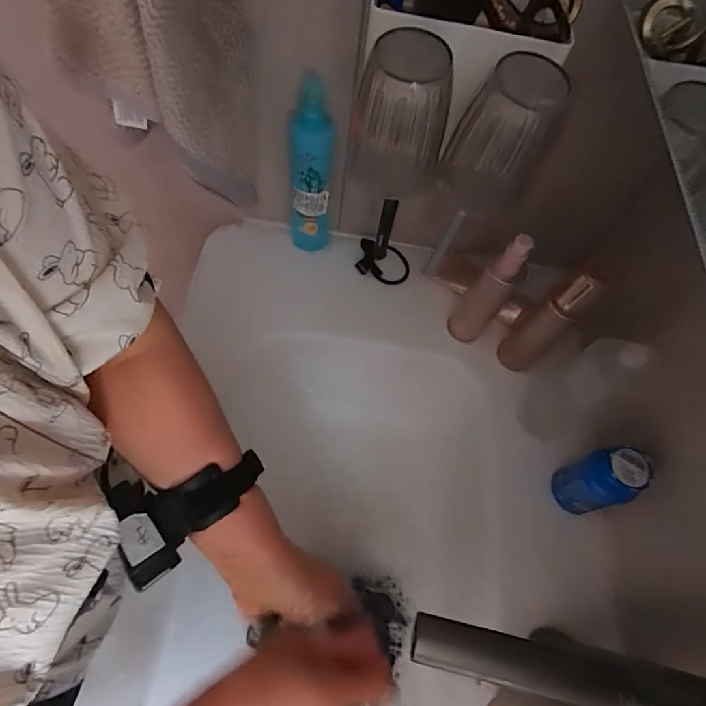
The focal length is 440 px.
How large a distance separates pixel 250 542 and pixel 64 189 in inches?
9.78

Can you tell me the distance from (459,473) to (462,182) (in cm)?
31.2

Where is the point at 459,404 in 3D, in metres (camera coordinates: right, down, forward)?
(0.124, 0.060, 0.512)

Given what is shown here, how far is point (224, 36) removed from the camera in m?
0.345

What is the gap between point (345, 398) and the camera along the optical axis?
0.526 metres

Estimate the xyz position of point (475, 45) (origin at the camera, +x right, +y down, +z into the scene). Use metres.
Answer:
(0.088, -0.221, 0.317)

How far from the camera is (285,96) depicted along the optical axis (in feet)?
1.411

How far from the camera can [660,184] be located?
1.382 feet

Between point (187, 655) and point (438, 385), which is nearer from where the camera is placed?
point (187, 655)

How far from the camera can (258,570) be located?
31.7cm

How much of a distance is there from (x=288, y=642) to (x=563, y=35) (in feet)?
1.527

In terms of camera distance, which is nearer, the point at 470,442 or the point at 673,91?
the point at 673,91

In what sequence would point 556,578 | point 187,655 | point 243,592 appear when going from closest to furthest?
point 243,592 < point 187,655 < point 556,578

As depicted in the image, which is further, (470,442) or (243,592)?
(470,442)

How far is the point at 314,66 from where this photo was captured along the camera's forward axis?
395mm

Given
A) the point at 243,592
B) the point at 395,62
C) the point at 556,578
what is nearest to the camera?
the point at 395,62

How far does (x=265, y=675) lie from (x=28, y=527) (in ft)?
0.604

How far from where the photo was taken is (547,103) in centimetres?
28.4

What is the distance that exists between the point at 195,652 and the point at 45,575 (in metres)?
0.214

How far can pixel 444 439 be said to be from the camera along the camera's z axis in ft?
1.680

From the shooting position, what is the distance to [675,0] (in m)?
0.307

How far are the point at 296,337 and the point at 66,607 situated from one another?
34.6 cm

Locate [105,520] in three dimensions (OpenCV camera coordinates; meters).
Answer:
(-0.140, 0.094, 0.249)
